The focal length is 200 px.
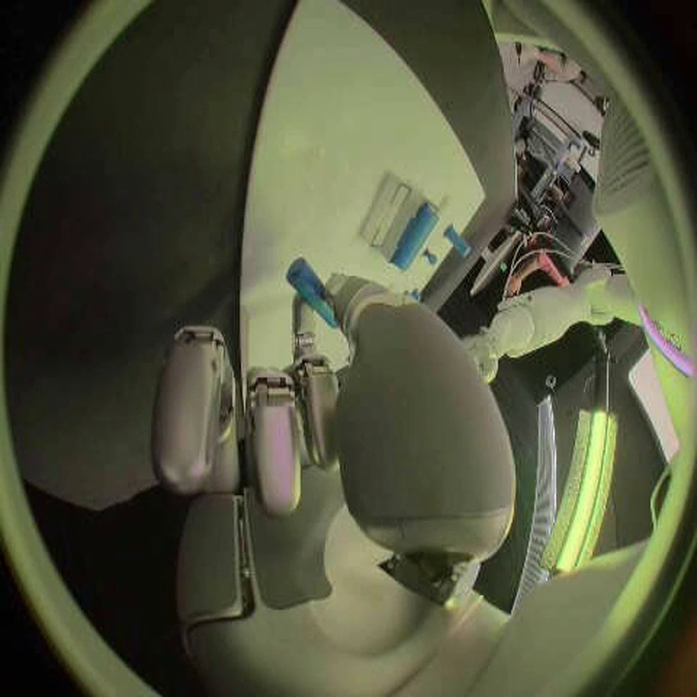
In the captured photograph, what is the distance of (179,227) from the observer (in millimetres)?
78

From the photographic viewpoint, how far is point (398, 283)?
0.981 feet

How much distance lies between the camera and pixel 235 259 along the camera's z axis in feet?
0.388

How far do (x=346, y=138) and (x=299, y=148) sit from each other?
1.26 inches

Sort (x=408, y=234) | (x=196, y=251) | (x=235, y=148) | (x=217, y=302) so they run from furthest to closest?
(x=408, y=234), (x=217, y=302), (x=196, y=251), (x=235, y=148)

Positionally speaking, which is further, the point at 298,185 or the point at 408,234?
the point at 408,234

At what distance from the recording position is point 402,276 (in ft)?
0.948

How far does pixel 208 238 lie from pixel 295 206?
0.058 metres

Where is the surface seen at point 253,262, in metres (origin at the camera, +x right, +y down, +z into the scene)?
(-0.062, -0.048, 0.123)

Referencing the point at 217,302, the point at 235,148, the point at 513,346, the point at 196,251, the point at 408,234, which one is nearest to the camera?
the point at 235,148

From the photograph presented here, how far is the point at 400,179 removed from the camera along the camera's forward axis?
0.471 feet

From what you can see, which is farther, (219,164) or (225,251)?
(225,251)

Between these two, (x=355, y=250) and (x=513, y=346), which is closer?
(x=355, y=250)

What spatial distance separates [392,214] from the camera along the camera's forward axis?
15.6 cm

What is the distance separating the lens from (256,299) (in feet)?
0.487

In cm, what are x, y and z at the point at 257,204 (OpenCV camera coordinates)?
(-5.0, -6.8, 9.7)

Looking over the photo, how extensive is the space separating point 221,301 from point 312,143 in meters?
0.110

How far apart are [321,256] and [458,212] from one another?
0.241 metres

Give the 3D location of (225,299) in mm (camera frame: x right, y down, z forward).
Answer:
(-91, -31, 135)

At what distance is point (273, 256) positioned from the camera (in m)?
0.131

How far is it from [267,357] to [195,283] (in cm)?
11.7

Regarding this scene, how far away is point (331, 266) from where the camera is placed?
0.583 ft

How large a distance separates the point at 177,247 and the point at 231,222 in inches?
1.38
